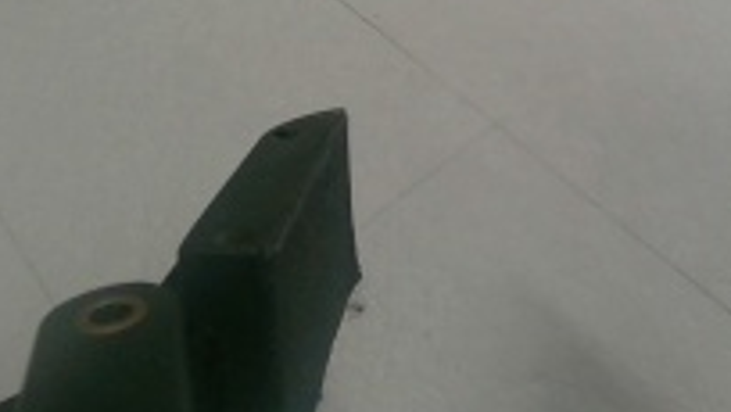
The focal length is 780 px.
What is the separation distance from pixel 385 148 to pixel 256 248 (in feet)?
0.342

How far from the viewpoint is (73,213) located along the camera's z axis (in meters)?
0.175

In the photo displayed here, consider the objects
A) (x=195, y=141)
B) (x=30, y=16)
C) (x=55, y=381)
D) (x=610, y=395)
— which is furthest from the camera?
(x=30, y=16)

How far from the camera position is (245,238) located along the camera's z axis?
73mm

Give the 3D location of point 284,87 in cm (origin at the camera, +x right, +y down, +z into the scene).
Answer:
(-1.8, -2.8, 18.8)

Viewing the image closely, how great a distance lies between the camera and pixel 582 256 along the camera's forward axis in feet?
0.498

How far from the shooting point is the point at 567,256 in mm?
152

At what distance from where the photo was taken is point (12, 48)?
20.7cm

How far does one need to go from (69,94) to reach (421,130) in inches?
3.34

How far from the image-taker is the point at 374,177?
0.169 m

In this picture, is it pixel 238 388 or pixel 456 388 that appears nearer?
pixel 238 388

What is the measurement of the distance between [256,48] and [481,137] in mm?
63

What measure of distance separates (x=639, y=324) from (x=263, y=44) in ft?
0.368

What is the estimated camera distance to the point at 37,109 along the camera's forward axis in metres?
0.194

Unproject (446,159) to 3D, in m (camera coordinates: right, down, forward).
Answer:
(0.018, -0.010, 0.169)

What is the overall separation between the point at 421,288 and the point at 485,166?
0.032 m

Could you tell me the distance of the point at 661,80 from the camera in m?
0.173

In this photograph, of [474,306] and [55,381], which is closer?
[55,381]

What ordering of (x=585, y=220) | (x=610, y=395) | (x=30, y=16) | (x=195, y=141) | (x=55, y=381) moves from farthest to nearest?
(x=30, y=16) → (x=195, y=141) → (x=585, y=220) → (x=610, y=395) → (x=55, y=381)

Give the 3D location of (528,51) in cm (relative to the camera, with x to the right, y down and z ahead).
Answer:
(4.0, -3.7, 18.4)

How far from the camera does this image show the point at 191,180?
17.5 centimetres

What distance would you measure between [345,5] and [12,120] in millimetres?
83
